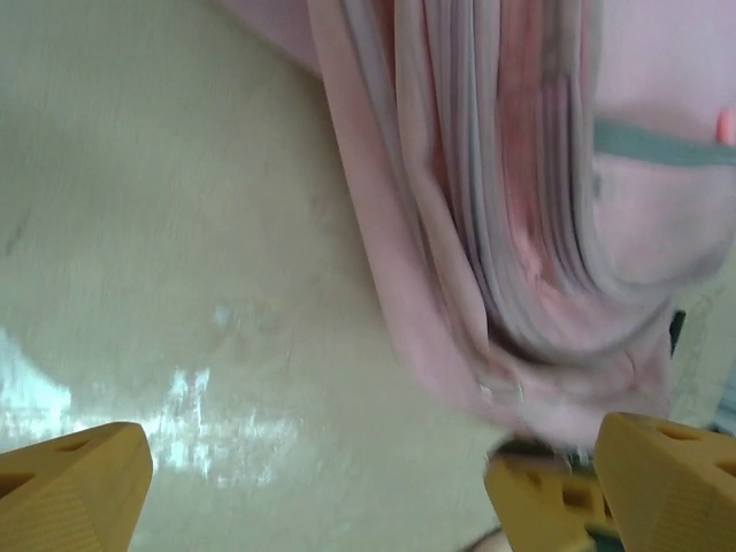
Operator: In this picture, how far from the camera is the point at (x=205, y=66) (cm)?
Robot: 15.6 cm
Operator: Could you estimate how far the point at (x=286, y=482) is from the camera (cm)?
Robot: 21.8 cm
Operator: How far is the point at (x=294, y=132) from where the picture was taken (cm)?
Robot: 18.0 cm
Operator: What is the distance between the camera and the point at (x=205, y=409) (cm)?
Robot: 18.5 cm
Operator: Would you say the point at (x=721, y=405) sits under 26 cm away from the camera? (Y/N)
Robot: N
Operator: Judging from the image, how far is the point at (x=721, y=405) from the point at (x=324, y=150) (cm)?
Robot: 72.2 cm
